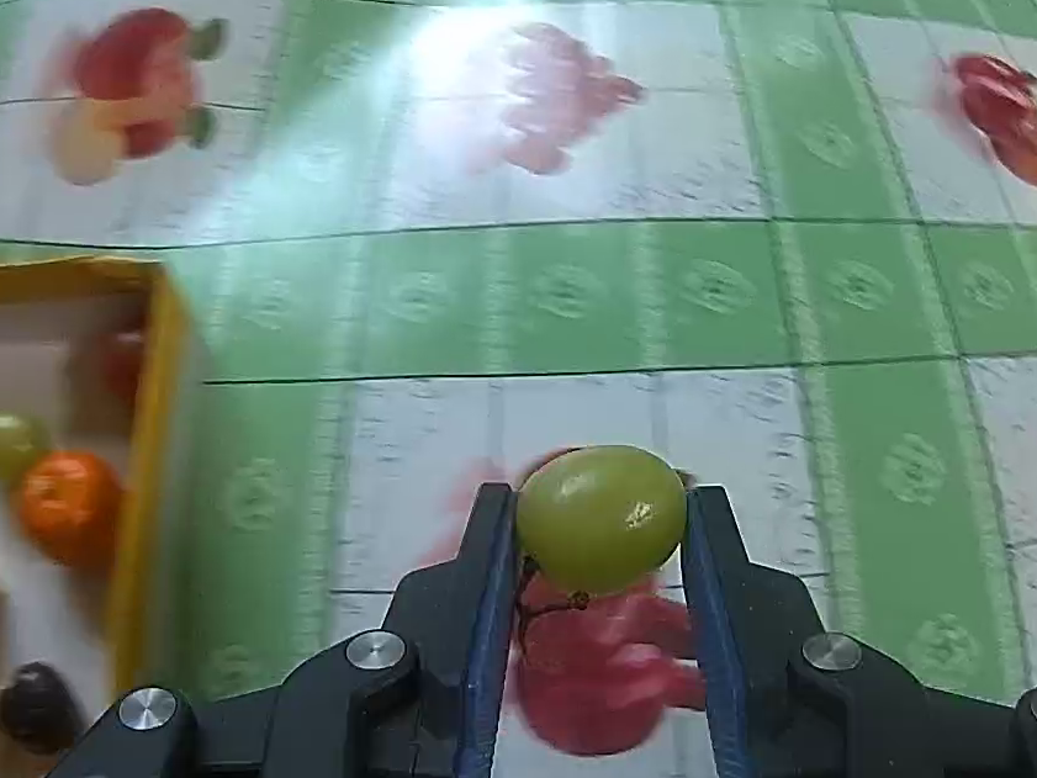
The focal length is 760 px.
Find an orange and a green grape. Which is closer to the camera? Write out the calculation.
Orange: pixel (68, 496), depth ≈ 17.5 cm
Green grape: pixel (603, 513), depth ≈ 10.9 cm
Compare the depths: 10.9 < 17.5
Closer: green grape
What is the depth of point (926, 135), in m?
0.297
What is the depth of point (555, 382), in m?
0.233
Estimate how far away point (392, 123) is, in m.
0.289
